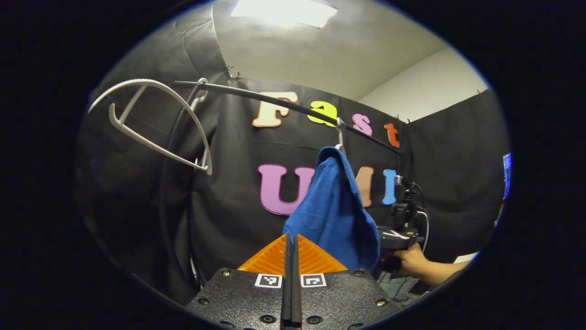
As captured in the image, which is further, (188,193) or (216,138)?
(216,138)

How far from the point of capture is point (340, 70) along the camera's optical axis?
1554mm

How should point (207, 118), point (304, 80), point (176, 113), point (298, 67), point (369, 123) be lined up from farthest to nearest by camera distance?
point (304, 80) > point (298, 67) > point (369, 123) > point (207, 118) > point (176, 113)

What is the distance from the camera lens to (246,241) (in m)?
0.580

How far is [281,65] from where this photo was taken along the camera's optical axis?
1.499 m

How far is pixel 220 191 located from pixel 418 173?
1.494 m

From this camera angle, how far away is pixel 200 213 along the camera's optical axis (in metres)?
0.541

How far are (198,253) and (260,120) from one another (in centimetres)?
85.0

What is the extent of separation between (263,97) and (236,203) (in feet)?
1.762

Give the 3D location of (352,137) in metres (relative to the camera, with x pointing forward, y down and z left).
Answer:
(0.902, -0.232, -0.397)

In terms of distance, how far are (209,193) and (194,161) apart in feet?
0.588

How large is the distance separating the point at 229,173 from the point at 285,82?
31.43 inches

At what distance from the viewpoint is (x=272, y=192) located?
693mm

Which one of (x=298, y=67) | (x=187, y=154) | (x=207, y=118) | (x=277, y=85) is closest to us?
(x=187, y=154)

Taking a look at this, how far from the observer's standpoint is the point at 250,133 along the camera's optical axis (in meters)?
0.721

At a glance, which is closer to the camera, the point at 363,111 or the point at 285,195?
the point at 285,195

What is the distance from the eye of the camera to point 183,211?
494 mm

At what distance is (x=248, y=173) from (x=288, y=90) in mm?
669

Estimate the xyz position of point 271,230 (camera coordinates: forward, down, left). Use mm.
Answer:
(639, 339, 103)

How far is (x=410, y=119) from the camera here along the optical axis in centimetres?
123.6

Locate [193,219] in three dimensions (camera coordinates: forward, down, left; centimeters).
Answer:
(51.9, 26.6, 45.2)

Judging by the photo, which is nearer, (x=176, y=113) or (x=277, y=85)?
(x=176, y=113)

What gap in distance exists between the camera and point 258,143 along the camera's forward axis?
72.2cm
